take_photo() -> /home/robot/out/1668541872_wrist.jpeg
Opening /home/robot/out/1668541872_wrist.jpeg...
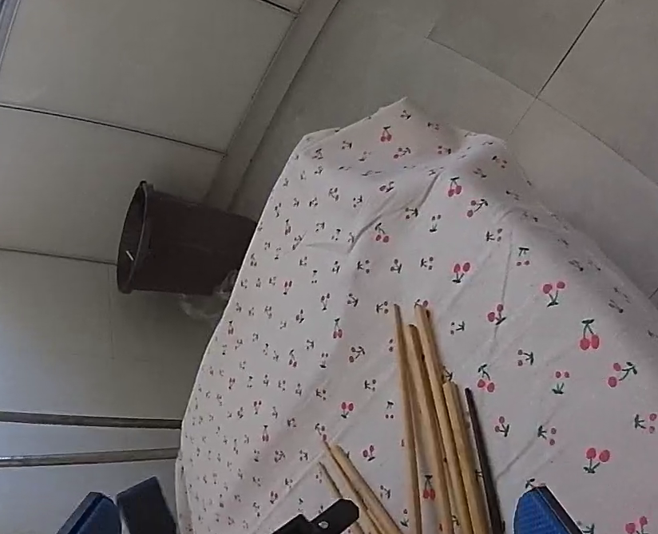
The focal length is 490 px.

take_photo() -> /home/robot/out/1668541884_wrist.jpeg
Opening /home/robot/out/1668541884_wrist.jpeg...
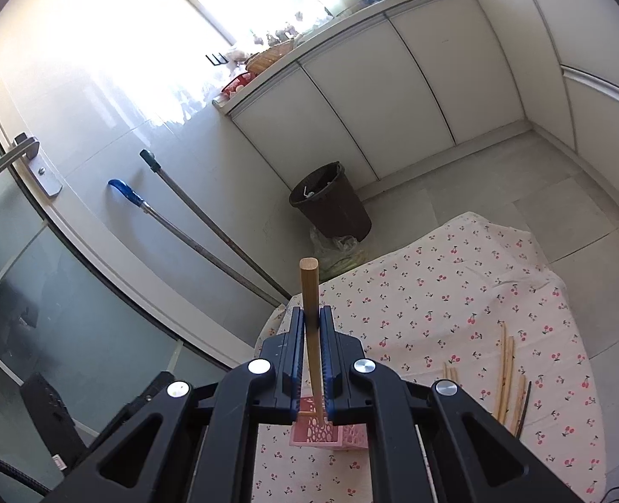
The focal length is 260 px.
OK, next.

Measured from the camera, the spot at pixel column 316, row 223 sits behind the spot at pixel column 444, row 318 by 0.692m.
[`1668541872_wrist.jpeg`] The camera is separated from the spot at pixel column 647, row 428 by 0.196m.
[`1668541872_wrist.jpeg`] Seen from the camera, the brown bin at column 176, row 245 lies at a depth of 1.026m.
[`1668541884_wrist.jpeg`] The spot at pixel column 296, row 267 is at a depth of 1.071m.
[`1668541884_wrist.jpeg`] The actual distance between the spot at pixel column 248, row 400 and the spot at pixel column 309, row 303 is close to 0.059m.
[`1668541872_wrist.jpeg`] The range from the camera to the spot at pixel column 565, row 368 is 0.245m.
